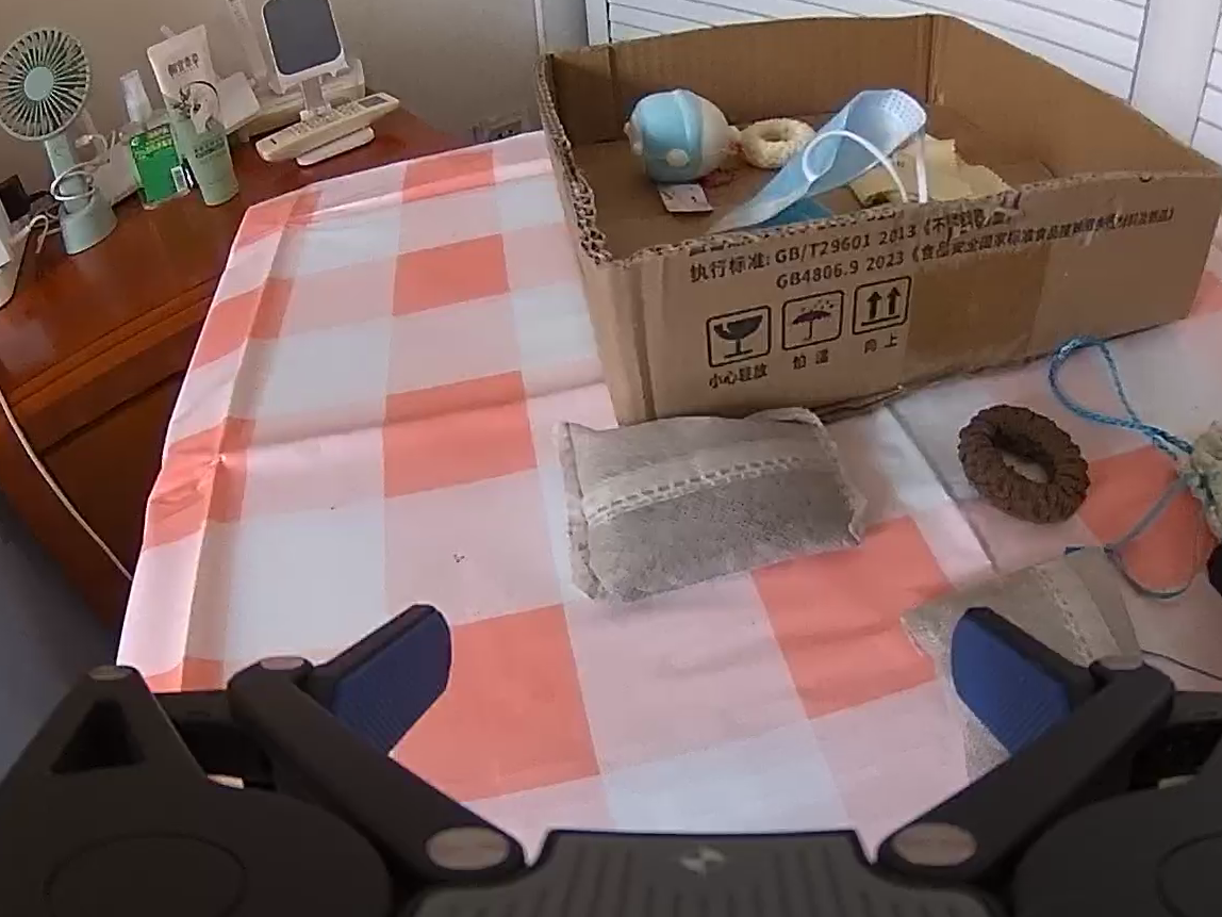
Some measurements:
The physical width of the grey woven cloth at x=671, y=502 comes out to 48 mm.
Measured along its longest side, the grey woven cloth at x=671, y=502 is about 89 mm.
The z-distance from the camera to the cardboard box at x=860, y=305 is 246 mm.
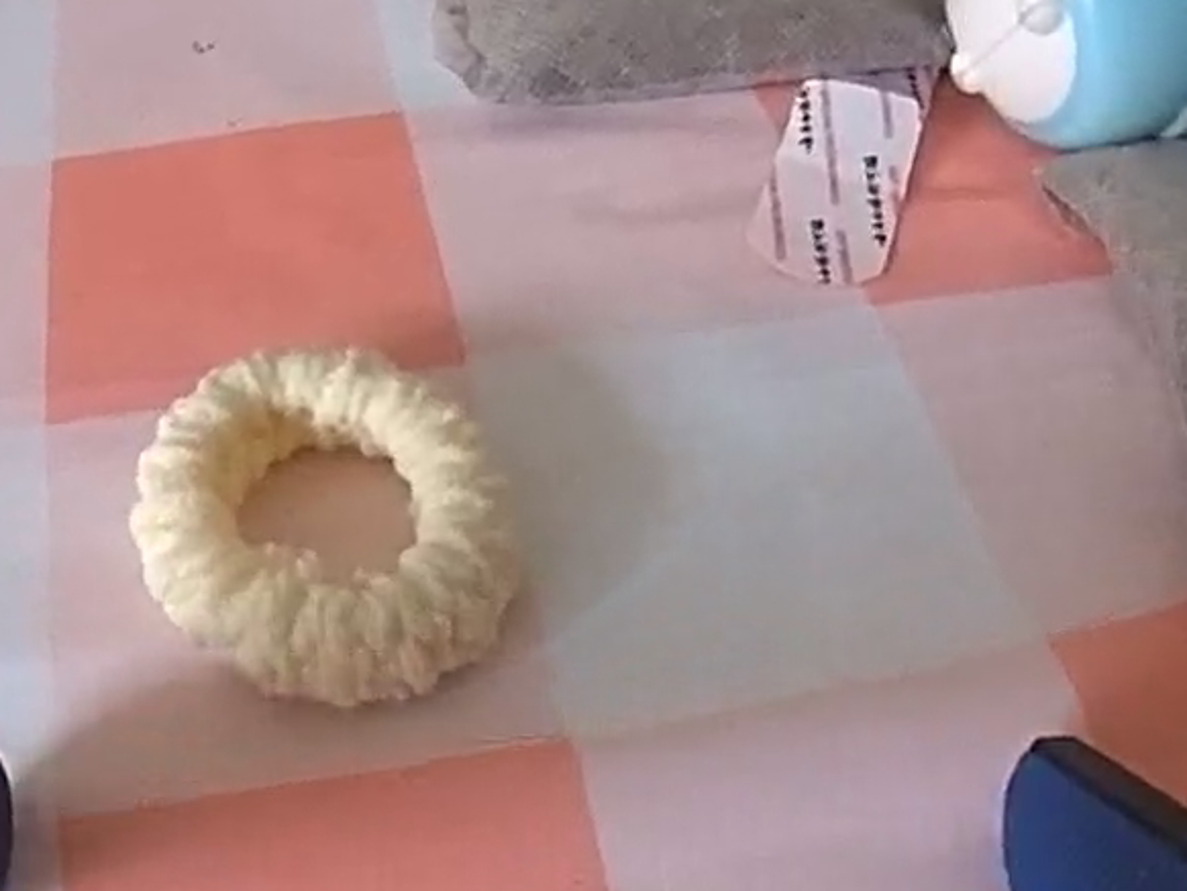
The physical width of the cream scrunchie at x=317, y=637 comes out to 40 mm.
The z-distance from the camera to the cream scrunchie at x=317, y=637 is 153 mm.
